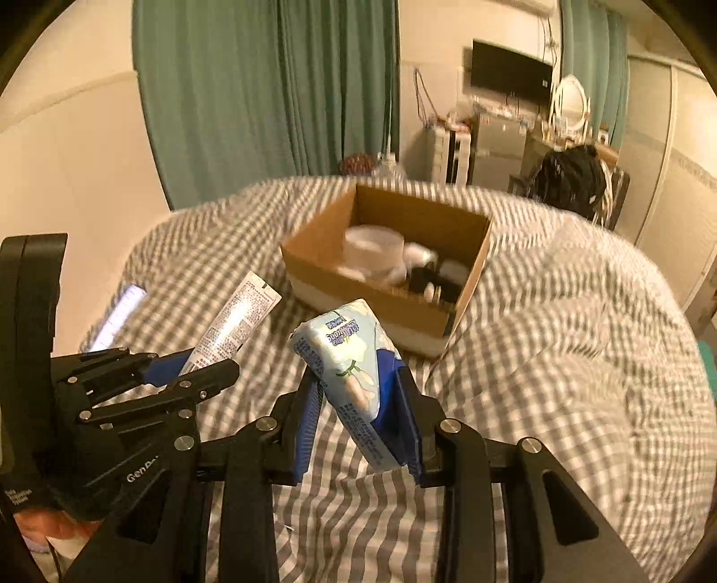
- the spot at [385, 445] z distance from camera (centimeters): 9.8
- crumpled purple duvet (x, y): No crumpled purple duvet in this image
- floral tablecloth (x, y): No floral tablecloth in view
- pixel of the white round container: [372, 247]
- measured depth of the spot at [439, 105] (centimeters): 171.6
- depth of the bed at [560, 337] (centimeters): 26.3
- farther one between the spot at [291, 408] and the tube: tube
